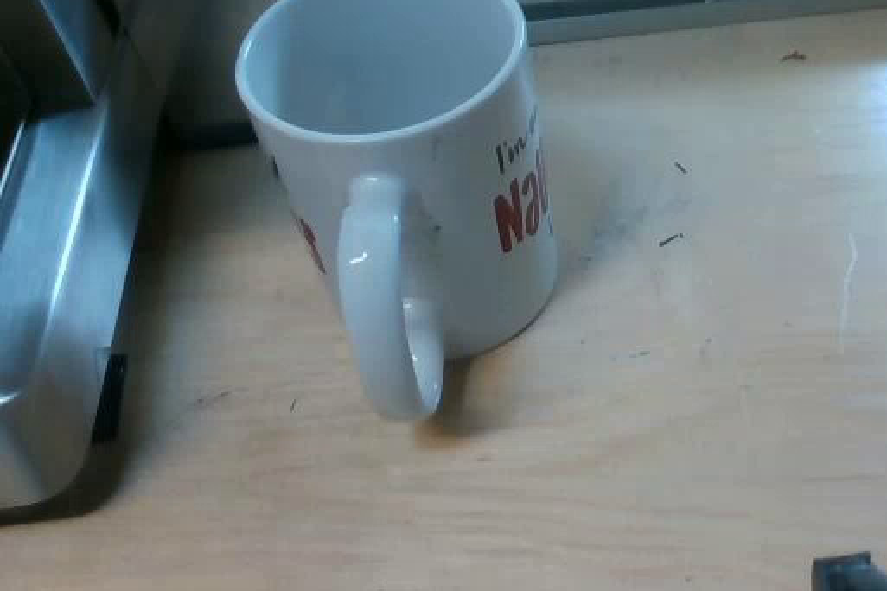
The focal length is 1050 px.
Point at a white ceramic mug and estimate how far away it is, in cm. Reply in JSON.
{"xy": [415, 140], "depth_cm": 27.2}
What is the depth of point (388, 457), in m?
0.327
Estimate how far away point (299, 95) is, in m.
0.319
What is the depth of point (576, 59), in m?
0.430
